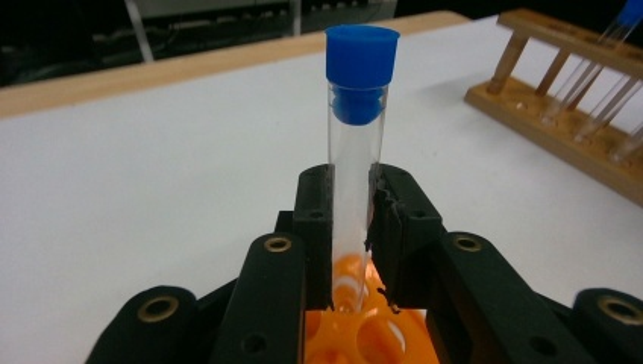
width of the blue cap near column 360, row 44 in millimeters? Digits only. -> 13
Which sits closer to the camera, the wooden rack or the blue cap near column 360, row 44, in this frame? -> blue cap
